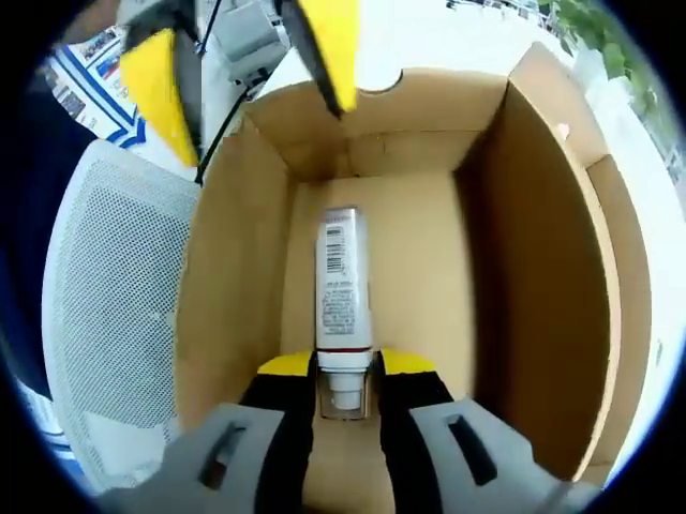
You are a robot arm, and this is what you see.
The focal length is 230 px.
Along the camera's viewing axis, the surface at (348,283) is 5 inches out.
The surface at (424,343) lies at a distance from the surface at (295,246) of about 4 inches.
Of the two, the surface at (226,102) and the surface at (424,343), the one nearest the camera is the surface at (424,343).
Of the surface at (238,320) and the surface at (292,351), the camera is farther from the surface at (292,351).
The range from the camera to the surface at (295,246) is 6 inches.
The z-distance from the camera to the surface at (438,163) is 6 inches.
